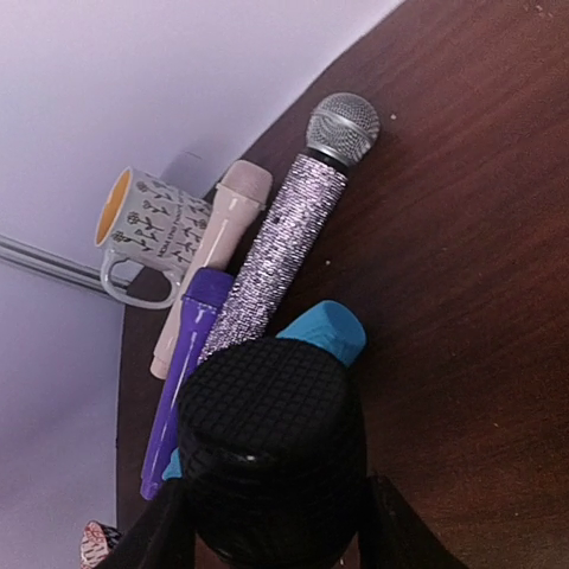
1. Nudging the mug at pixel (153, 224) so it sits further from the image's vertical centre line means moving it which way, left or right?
Left.
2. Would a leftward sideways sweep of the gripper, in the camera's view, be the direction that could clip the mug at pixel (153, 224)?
Yes.
